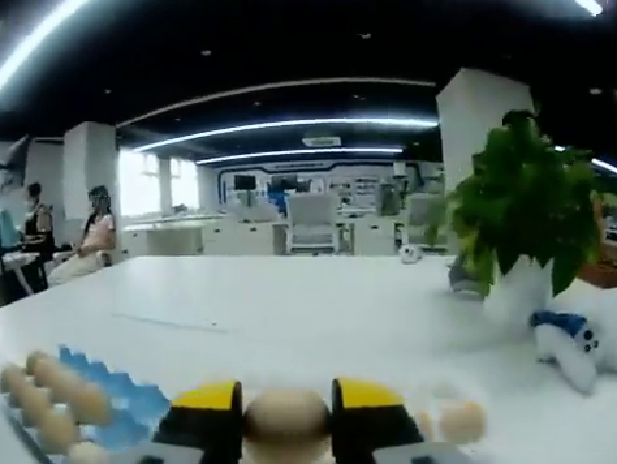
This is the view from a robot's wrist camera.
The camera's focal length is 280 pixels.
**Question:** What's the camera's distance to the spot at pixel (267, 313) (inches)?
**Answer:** It's 18.7 in away.

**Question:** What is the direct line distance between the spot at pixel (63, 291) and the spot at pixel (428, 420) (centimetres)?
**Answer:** Somewhere around 90.1 cm.

